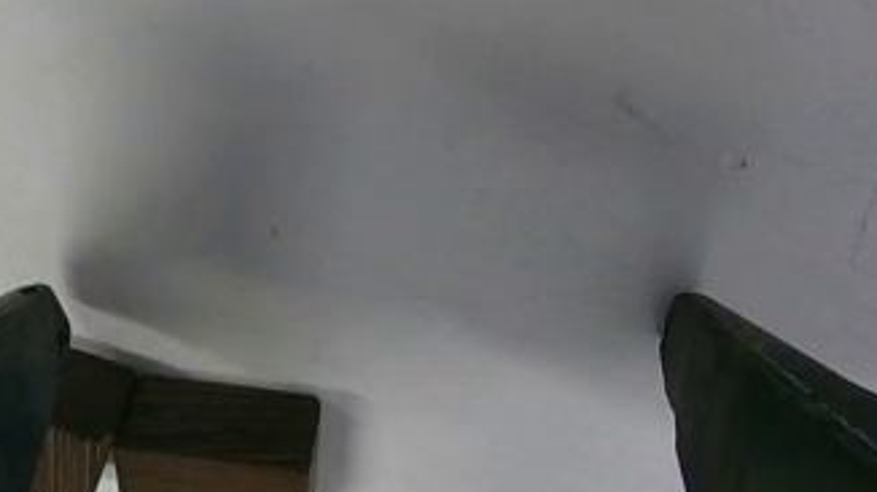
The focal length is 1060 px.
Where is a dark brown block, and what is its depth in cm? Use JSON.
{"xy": [216, 458], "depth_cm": 15.8}
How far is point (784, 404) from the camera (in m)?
0.10
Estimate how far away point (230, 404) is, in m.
0.17
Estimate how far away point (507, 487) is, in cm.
17.9
